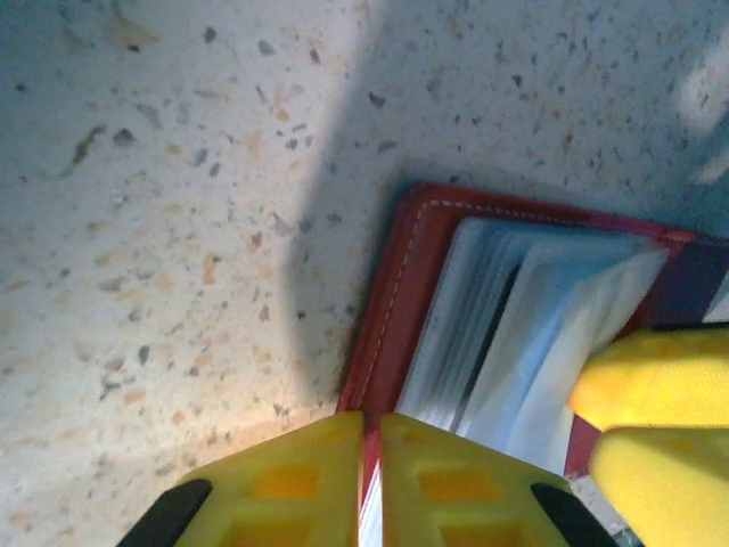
[request] Is the tool tip left of the pockets at (513, 331)? Yes or no?
[reply] Yes.
[request] Quick sanity check: is the red cover at (393, 309) closer than 7 centimetres to the end effector tips? Yes or no?
[reply] Yes.
